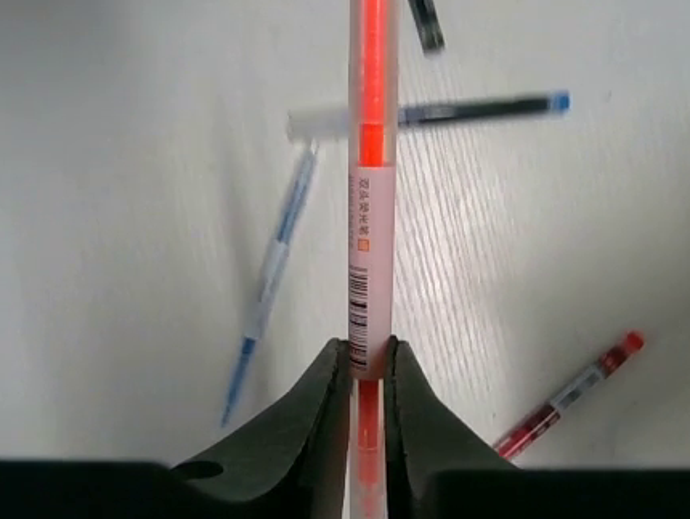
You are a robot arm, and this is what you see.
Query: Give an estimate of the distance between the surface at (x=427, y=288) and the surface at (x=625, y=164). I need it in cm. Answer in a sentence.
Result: The Euclidean distance from the surface at (x=427, y=288) to the surface at (x=625, y=164) measures 12.3 centimeters.
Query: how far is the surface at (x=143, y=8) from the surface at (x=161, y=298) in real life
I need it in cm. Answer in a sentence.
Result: The distance from the surface at (x=161, y=298) to the surface at (x=143, y=8) is 14.1 centimeters.
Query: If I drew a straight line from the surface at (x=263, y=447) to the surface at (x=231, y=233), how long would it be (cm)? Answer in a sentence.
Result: The surface at (x=231, y=233) lies at a distance from the surface at (x=263, y=447) of about 23.7 centimeters.
